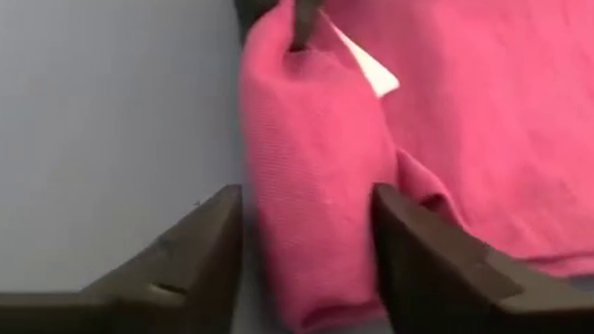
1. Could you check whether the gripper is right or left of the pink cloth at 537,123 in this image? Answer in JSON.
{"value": "left"}
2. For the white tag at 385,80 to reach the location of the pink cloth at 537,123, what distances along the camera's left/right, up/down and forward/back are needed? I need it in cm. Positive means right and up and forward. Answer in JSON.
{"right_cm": 5.0, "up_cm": -1.5, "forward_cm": -0.5}
